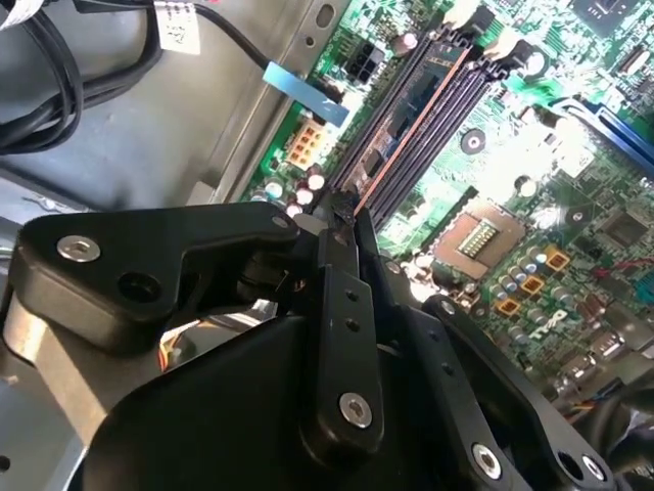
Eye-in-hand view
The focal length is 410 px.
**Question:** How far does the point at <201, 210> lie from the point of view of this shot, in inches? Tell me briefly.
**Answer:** The distance between the lens and the point at <201, 210> is 3.9 in.

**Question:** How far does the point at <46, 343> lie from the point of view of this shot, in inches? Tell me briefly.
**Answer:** The distance between the lens and the point at <46, 343> is 2.6 in.

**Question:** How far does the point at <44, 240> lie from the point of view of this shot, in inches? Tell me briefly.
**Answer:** The distance between the lens and the point at <44, 240> is 2.7 in.

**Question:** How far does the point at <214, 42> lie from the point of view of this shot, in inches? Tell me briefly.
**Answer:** The distance between the lens and the point at <214, 42> is 7.0 in.

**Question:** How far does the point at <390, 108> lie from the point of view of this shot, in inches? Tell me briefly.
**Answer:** The distance between the lens and the point at <390, 108> is 6.9 in.

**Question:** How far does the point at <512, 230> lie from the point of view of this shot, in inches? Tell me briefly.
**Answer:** The distance between the lens and the point at <512, 230> is 8.4 in.

